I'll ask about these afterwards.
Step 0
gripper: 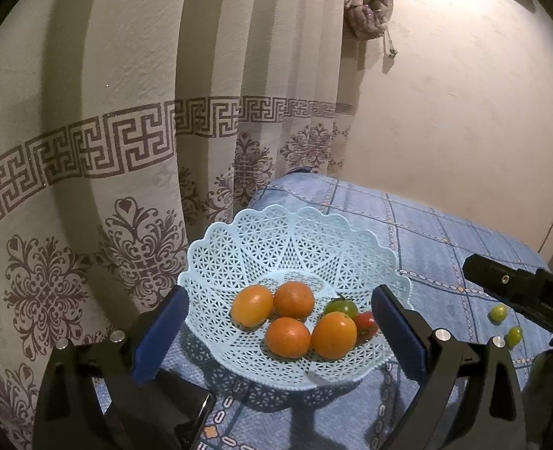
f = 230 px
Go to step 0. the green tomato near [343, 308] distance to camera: 7 in.
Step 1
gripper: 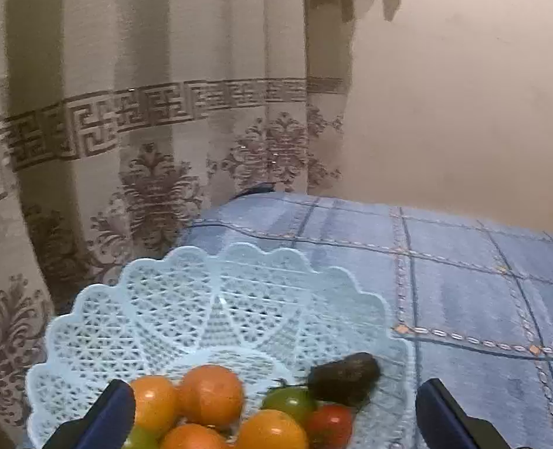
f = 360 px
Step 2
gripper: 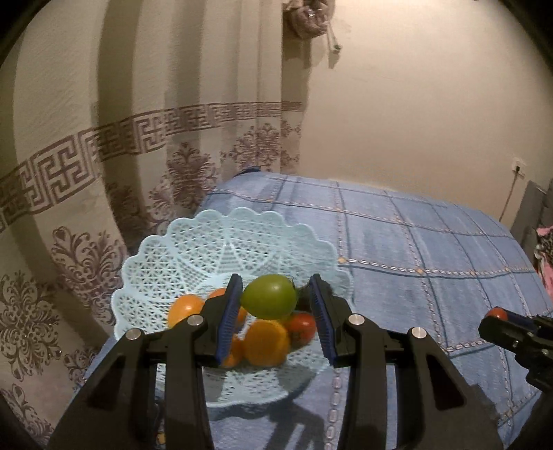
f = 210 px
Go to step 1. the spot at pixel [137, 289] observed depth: 10 in.
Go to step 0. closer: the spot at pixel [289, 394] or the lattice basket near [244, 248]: The spot at pixel [289, 394].
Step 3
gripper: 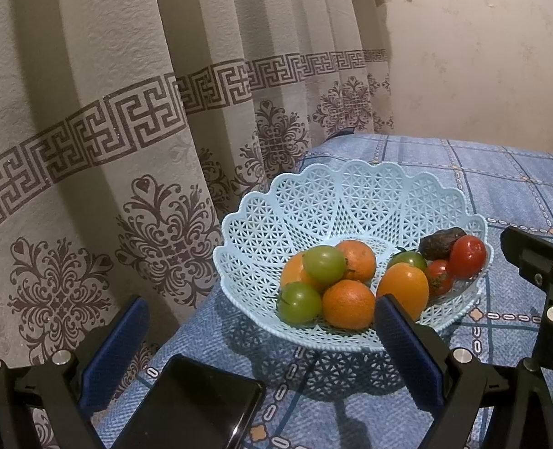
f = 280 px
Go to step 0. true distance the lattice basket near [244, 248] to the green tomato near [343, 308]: 5 in.
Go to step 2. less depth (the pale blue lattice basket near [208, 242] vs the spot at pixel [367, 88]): The pale blue lattice basket near [208, 242].
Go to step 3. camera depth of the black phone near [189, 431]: 5 in.
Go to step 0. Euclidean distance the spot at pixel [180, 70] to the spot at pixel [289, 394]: 14 in.
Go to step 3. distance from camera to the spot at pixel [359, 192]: 11 in.
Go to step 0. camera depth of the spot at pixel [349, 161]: 43 in.
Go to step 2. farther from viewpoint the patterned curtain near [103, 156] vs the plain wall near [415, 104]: The plain wall.
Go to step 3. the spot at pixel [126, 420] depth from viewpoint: 6 in.
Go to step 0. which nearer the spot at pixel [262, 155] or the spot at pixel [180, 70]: The spot at pixel [180, 70].
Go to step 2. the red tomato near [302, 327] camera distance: 6 in.
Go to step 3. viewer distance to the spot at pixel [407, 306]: 6 in.
